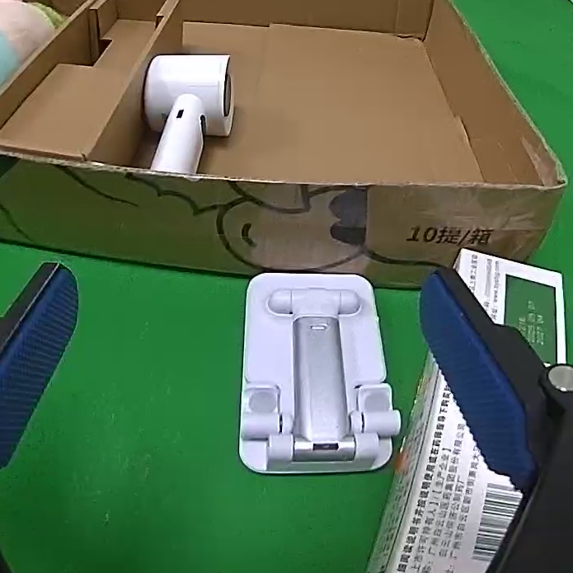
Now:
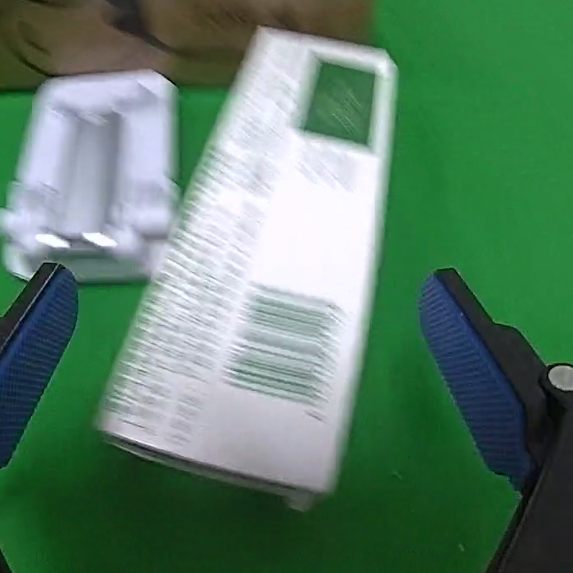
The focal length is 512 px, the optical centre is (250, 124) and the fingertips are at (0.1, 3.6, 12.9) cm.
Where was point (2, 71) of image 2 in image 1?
[203, 255]
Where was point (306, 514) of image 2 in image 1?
out of view
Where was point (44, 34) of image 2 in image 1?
[260, 231]
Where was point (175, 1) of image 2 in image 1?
[394, 220]
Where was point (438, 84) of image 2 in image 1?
out of view
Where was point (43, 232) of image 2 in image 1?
[287, 434]
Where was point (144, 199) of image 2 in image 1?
[373, 403]
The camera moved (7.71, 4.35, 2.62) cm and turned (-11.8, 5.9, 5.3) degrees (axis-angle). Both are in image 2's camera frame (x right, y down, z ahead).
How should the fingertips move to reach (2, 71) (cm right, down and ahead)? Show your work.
Same point in image 1: (203, 255)
Lens distortion: too large to triangulate
Depth: about 23.2 cm
Right of the camera: about -12.3 cm
Down from the camera: about -2.6 cm
From the fingertips = (right, down, depth) - fingertips = (-12.3, -2.6, 23.2) - (0.1, 3.6, 12.9) = (-12.4, -6.2, 10.3) cm
Is that point where the fingertips would close? no
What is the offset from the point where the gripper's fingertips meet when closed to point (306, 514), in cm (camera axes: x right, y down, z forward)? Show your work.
Same point in image 1: out of view, so can't triangulate
Depth: about 12.1 cm
Right of the camera: about 1.7 cm
Down from the camera: about 11.8 cm
From the fingertips = (right, down, depth) - fingertips = (1.7, 11.8, 12.1) - (0.1, 3.6, 12.9) = (1.6, 8.2, -0.8) cm
Is that point where the fingertips would close? no
